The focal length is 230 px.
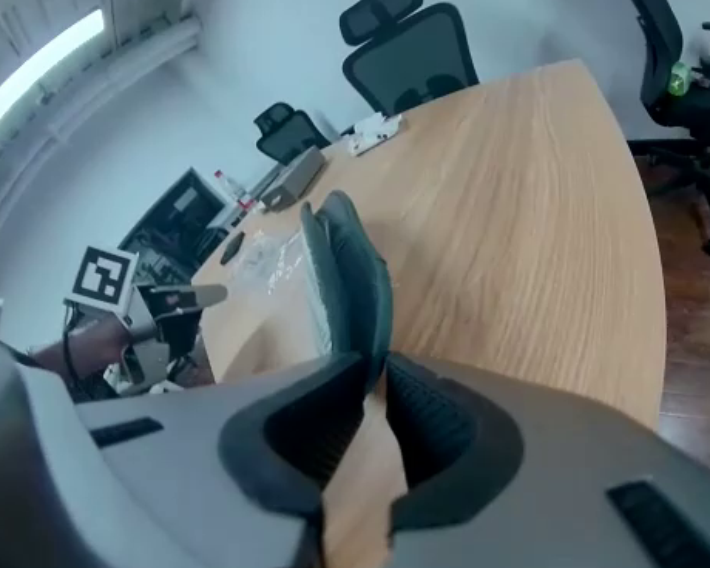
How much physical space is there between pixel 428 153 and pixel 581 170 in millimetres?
240

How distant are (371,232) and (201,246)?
2.781 meters

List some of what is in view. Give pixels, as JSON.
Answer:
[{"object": "slipper", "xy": [346, 258]}]

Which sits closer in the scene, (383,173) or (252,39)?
(383,173)

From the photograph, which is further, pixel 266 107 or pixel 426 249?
pixel 266 107

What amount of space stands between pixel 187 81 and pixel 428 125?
3.247 m

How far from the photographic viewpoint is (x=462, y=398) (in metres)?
0.069

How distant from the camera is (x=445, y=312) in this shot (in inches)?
6.76

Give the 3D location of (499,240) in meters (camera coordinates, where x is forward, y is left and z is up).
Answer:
(0.172, -0.121, 0.034)

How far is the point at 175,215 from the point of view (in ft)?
7.605

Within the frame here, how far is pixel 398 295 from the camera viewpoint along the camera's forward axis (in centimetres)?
21.0

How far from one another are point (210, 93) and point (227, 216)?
166.7 centimetres

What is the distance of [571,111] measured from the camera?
0.573ft

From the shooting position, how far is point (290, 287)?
339mm

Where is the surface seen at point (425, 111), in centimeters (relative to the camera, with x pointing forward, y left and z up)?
(47.0, -17.4, 43.1)

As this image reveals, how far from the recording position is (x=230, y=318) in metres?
0.414

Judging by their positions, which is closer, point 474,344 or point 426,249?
point 474,344

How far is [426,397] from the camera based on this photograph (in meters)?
0.079
